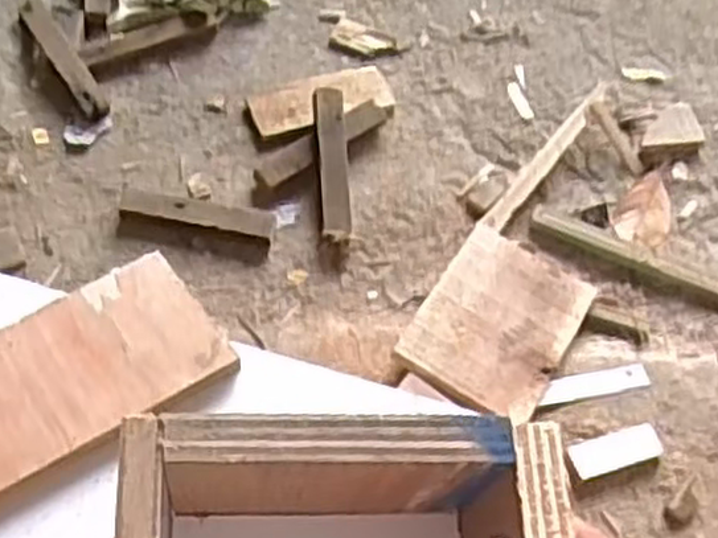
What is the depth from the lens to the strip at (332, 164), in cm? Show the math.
Edge pixels: (327, 86), (338, 241)
True size across the line of sight ≈ 17.3 cm
Apparent size = √((338 − 327)² + (241 − 86)²) = 155 px
Focal length ≈ 940 px
Depth = focal length × true size ÷ apparent size = 940 × 17.3 ÷ 155 = 104.9 cm
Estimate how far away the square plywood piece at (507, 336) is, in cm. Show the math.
Edge pixels: (539, 255), (456, 399)
True size across the line of sight ≈ 16.9 cm
Apparent size = √((539 − 456)² + (399 − 255)²) = 166 px
Depth = focal length × true size ÷ apparent size = 940 × 16.9 ÷ 166 = 95.7 cm
